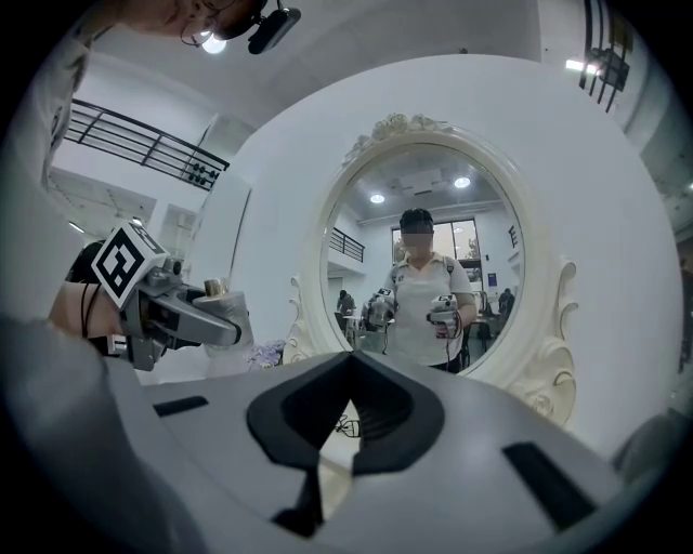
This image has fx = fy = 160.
Need to know if the spot at pixel [210, 274] is further from the camera than the spot at pixel [238, 141]. No.
Which is farther away in this picture, the jar near [219, 307] or the spot at pixel [356, 254]? The spot at pixel [356, 254].
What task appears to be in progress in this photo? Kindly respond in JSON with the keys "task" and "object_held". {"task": "handling a container in front of a mirror using hand-held grippers", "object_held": "pale, translucent container"}
How far away from the viewer does the spot at pixel [368, 121] sit? Approx. 45.4 cm.
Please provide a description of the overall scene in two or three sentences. A fisheye view looks past a grey gripper with black fingertips toward an ornate, cream-framed oval mirror in front of a white panel. The mirror reflects a person in a light short-sleeved shirt holding a gripper device in each hand, while on the left another gripper bearing a black-and-white marker holds a pale, translucent container. The surroundings appear to be a bright indoor space with ceiling lights and an upper level with dark railings.
